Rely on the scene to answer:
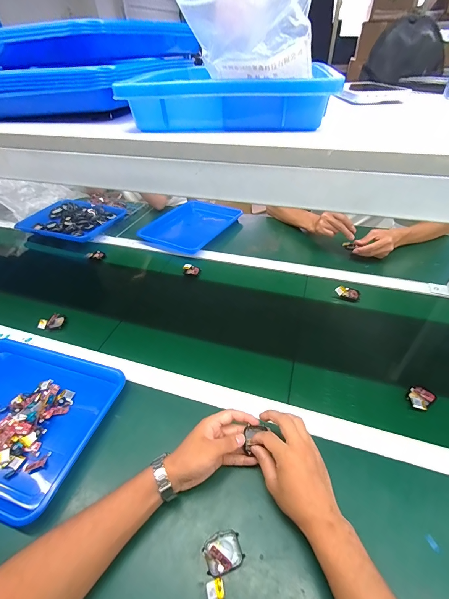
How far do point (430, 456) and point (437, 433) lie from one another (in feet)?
0.158

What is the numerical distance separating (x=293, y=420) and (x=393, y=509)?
7.16 inches

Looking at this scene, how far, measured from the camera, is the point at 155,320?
30.52 inches

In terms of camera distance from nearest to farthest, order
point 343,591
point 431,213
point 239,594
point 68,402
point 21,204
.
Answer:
point 431,213, point 343,591, point 239,594, point 68,402, point 21,204

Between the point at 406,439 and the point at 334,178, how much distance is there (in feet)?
1.434

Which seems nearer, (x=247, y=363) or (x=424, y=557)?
(x=424, y=557)

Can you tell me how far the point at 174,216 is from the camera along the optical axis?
1.033 meters

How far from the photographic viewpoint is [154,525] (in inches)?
15.40

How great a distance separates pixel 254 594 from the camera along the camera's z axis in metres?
0.338

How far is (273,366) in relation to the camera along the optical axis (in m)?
0.582

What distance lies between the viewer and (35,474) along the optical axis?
0.435 m

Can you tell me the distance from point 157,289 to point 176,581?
1.948 feet

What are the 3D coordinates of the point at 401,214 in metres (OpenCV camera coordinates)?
(0.157, -0.076, 0.257)

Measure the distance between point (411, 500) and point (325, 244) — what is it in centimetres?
67.5

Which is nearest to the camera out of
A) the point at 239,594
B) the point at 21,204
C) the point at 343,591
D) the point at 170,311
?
the point at 343,591

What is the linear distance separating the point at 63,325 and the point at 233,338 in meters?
0.402

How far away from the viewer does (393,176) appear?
244 millimetres

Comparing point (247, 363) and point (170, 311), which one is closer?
point (247, 363)

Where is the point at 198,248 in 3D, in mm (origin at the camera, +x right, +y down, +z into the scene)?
(-77, -151, 863)

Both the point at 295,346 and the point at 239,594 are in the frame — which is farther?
the point at 295,346

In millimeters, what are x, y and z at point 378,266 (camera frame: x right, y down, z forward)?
(423, -90, 794)

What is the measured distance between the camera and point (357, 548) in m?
0.316

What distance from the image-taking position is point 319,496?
1.137 feet
